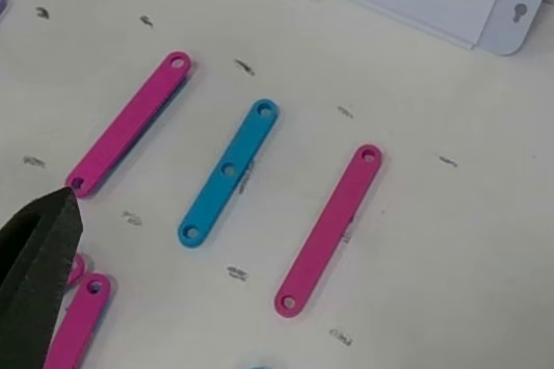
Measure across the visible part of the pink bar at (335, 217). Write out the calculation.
Physical span ≈ 13.0 cm
Edge pixels: (282, 315), (375, 146)
Apparent span = sqrt((375 - 282)^2 + (315 - 146)^2) = 193 px
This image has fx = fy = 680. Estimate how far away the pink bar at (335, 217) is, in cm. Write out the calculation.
Depth = focal length * physical span / apparent span = 680 * 13.0 / 193 = 45.8 cm
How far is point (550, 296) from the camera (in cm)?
41.2
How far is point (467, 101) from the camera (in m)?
0.47
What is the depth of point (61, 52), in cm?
51.2
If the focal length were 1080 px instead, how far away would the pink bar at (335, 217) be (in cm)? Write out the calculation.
Depth = focal length * physical span / apparent span = 1080 * 13.0 / 193 = 72.7 cm
